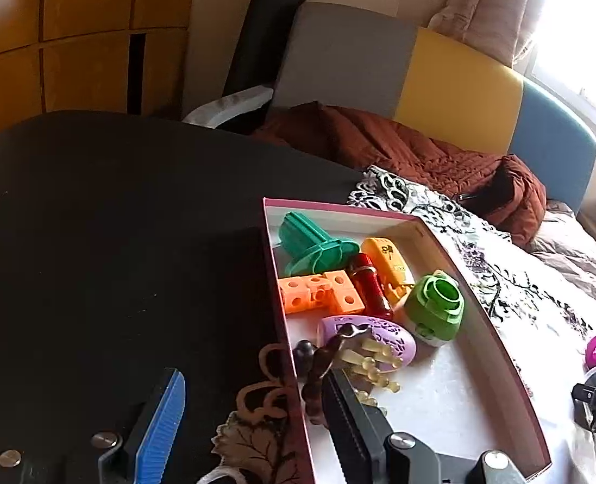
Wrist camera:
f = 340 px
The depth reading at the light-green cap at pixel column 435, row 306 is 9.6 inches.
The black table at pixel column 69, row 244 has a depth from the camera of 10.1 inches.
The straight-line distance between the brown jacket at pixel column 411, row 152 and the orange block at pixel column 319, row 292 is 25.8 inches.
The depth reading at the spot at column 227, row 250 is 11.7 inches.
